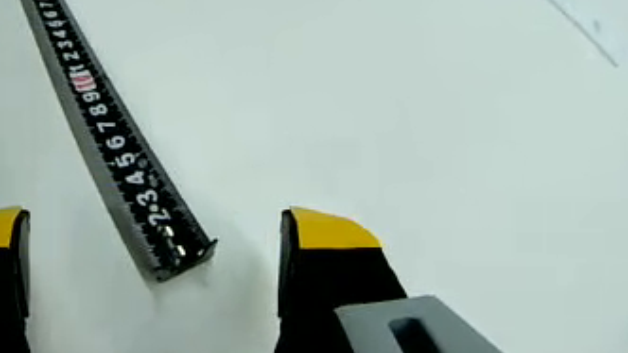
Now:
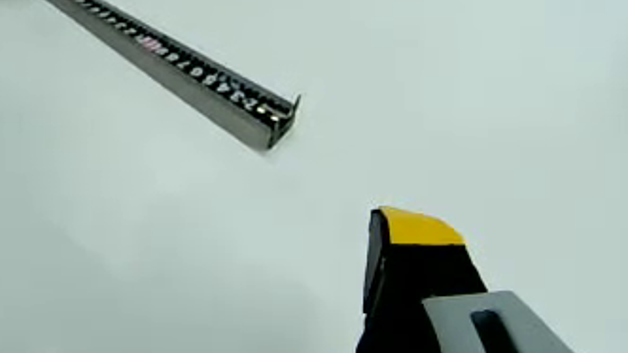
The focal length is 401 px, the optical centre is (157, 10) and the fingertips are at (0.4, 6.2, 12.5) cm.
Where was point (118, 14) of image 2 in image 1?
[72, 27]
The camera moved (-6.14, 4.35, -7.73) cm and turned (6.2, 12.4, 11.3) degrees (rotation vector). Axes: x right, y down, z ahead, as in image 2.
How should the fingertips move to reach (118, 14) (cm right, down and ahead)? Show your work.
Match in image 1: (72, 27)
Lens distortion: small
With the camera's turn undone = (72, 27) rotated by (-6.2, -12.4, -11.3) degrees = (-16, 101)
Shift in x = -16 - 118 = -134 px
Pixels from centre = -16 - 157 = -173 px
Depth = (focal length * move right - pixels from centre * move ahead) / shift = (401 * (-6.14) - (-173) * (-7.73)) / (-134) = (-2462.14 - 1337.29) / (-134) = -3799.43 / (-134) = 28.4 cm
Right of the camera = (x - centre x) * depth / focal length = (118 - 157) * 28.4 / 401 = -2.8 cm
Down from the camera = (y - centre y) * depth / focal length = (14 - 10) * 28.4 / 401 = 0.3 cm
Offset = (right, down, depth) - fingertips = (-2.8, 0.3, 28.4) - (0.4, 6.2, 12.5) = (-3.2, -5.9, 15.9) cm
Between the fingers? no
